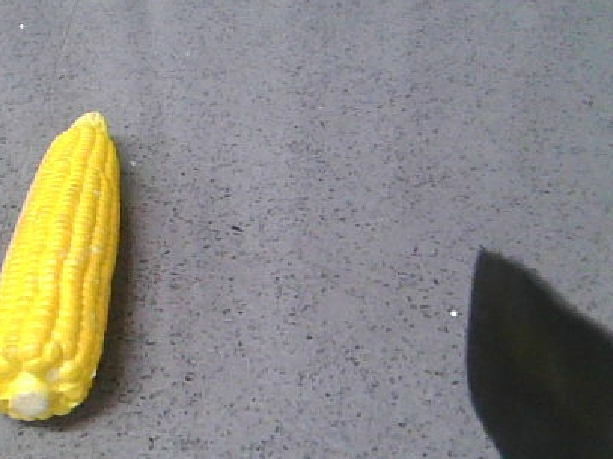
* **grip width for the corn at pixel (59,265):** 4.6 cm
